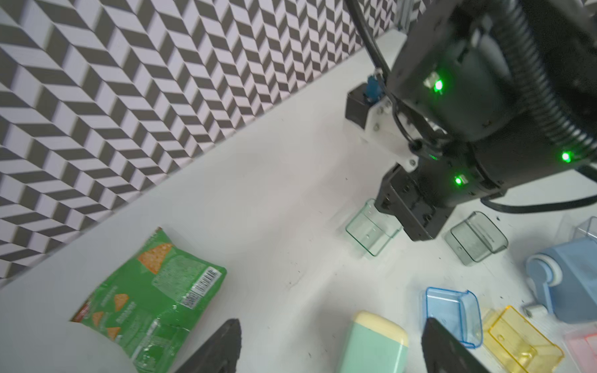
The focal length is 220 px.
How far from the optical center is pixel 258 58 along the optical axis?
1.425 feet

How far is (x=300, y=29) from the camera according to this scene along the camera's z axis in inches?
17.97

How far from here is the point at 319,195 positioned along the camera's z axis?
36.7cm

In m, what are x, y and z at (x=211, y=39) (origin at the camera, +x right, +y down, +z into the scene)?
(-0.132, -0.213, 0.370)

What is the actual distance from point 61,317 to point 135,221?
5.51 inches

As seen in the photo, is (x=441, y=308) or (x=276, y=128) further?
(x=276, y=128)

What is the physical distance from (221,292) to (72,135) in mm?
280

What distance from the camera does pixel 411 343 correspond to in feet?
0.80

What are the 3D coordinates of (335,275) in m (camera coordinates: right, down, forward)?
(0.052, 0.114, 0.297)

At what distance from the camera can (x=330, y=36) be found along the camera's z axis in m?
0.51

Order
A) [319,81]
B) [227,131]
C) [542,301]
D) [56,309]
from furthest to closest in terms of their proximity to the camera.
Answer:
[319,81] > [227,131] > [56,309] > [542,301]

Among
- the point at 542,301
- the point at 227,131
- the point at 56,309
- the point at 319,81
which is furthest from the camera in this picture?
the point at 319,81

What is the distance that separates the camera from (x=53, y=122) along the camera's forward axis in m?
0.31

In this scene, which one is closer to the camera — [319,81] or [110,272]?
[110,272]

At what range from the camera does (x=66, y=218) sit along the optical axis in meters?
0.38

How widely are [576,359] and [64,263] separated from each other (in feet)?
2.26

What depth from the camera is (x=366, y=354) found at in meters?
0.18

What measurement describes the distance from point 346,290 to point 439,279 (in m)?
0.12

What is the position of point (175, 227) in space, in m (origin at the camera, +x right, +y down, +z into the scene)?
(-0.196, 0.064, 0.375)

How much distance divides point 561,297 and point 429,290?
13.8 cm

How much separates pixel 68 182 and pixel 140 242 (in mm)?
122

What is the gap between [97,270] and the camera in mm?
357

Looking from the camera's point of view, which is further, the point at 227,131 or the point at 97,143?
the point at 227,131
